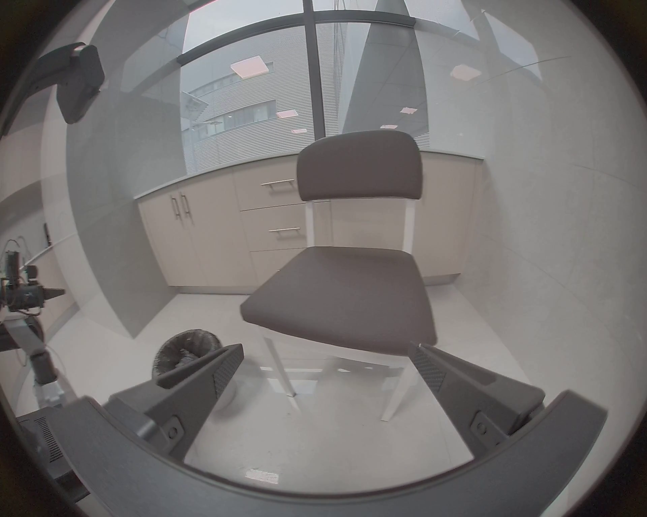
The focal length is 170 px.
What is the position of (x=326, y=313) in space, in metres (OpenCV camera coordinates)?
(0.006, 0.093, 0.291)

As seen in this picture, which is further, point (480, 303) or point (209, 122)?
point (209, 122)

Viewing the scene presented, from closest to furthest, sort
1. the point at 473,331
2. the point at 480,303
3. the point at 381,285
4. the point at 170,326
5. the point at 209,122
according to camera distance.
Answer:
the point at 381,285
the point at 473,331
the point at 480,303
the point at 170,326
the point at 209,122

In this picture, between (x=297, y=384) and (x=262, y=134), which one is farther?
(x=262, y=134)

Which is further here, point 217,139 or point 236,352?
point 217,139

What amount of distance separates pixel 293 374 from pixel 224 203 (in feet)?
2.79

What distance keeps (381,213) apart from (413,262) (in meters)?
0.42

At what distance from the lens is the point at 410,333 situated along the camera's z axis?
23.0 centimetres

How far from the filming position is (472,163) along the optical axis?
2.067ft

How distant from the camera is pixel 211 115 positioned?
0.97 metres

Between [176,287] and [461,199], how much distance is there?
1.99 meters

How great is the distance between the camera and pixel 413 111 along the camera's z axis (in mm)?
918

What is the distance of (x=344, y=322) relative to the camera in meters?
0.27

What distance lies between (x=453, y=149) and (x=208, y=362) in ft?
4.43

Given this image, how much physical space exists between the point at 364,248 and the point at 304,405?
58.4 centimetres

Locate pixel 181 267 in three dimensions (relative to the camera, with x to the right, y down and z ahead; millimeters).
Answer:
(-947, 56, 972)

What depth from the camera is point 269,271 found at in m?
0.96

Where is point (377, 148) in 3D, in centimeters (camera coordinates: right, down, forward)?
(15.6, -31.4, 43.5)

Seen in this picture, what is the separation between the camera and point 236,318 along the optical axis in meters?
0.91

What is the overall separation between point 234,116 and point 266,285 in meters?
1.36

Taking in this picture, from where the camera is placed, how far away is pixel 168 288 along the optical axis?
3.447 feet

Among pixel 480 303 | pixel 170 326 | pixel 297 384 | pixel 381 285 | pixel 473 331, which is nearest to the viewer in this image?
pixel 381 285

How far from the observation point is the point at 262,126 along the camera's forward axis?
1.01 metres
